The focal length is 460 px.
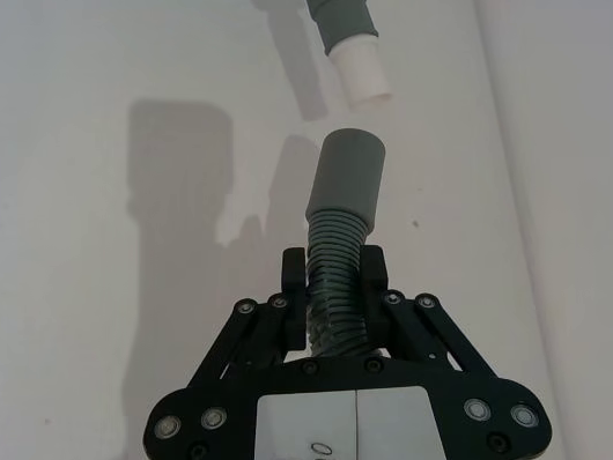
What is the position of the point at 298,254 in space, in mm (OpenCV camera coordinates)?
(-3, 9, 165)

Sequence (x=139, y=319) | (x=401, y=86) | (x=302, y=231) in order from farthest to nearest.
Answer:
(x=401, y=86) > (x=302, y=231) > (x=139, y=319)

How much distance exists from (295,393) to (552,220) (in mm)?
310

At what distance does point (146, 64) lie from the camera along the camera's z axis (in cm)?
21.2

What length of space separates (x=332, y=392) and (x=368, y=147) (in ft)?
0.330

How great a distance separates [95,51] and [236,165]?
8.1cm

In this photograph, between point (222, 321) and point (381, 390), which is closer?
point (381, 390)

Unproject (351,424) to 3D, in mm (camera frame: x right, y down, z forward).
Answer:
(10, 42, 100)

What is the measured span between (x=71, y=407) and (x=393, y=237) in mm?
178

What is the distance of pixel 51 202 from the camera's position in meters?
0.183

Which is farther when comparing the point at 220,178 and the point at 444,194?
the point at 444,194

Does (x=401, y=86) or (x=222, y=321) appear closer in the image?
(x=222, y=321)

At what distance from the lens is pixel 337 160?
17.6 centimetres

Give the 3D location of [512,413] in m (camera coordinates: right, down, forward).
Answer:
(0.047, 0.042, 0.103)

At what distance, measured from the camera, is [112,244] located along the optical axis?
193 millimetres

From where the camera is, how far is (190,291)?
206 millimetres

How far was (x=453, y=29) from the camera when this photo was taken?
330 millimetres

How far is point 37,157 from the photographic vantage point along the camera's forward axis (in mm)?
183

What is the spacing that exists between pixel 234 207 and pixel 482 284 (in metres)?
0.173

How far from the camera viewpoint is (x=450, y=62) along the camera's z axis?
320 millimetres

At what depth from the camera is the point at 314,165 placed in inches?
9.73

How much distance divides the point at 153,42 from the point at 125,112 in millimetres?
40

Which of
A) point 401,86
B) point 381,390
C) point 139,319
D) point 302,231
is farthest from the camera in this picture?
point 401,86
